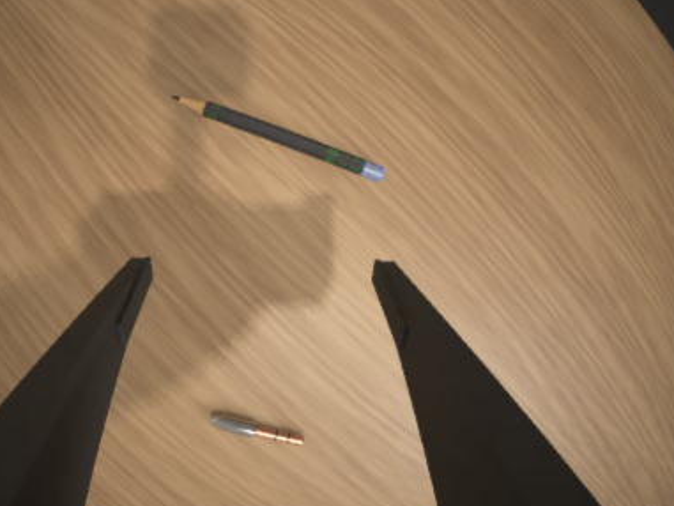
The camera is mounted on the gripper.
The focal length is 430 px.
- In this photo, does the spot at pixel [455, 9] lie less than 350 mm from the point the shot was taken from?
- Yes
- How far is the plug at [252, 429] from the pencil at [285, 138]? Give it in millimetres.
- Approx. 164 mm
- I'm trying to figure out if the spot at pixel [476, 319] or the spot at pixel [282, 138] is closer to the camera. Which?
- The spot at pixel [282, 138]
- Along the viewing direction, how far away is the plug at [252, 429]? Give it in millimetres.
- Approx. 229 mm
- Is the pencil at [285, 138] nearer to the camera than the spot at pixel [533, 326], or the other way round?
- The pencil at [285, 138]
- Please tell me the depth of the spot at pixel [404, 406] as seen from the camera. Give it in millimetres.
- Approx. 254 mm
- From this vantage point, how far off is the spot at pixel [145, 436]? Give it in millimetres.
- Approx. 229 mm
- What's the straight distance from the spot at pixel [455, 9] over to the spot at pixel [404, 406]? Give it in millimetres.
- Approx. 254 mm
